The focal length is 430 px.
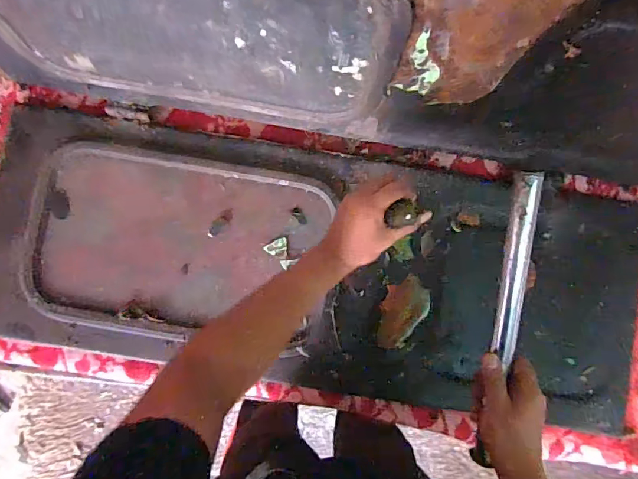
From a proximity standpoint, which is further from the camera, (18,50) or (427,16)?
(18,50)

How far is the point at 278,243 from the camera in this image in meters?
0.654

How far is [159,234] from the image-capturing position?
635 mm

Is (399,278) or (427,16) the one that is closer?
(427,16)

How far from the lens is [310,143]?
0.683 meters

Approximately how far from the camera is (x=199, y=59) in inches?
20.01

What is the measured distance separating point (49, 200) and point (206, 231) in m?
0.240

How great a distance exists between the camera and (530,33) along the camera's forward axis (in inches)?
16.30

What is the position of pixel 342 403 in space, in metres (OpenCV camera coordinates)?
(0.033, 0.247, 0.660)

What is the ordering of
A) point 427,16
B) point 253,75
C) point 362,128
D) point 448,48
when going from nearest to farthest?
point 427,16 < point 448,48 < point 253,75 < point 362,128

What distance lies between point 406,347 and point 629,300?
0.349 metres

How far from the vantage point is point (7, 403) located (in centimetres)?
132.3

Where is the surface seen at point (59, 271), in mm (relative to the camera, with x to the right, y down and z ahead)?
(-379, 47, 621)

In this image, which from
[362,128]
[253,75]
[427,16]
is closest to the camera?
[427,16]

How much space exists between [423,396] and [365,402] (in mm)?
89

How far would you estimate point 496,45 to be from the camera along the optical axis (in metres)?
0.440

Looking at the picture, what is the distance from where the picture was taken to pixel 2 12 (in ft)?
1.576

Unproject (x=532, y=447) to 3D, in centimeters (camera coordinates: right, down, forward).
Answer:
(21.4, 21.0, 45.1)

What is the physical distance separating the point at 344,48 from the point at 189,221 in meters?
0.337

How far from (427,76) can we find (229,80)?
241mm

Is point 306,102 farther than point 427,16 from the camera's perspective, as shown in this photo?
Yes

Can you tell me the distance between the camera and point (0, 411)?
4.369 feet

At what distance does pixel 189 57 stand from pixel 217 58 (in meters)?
0.035
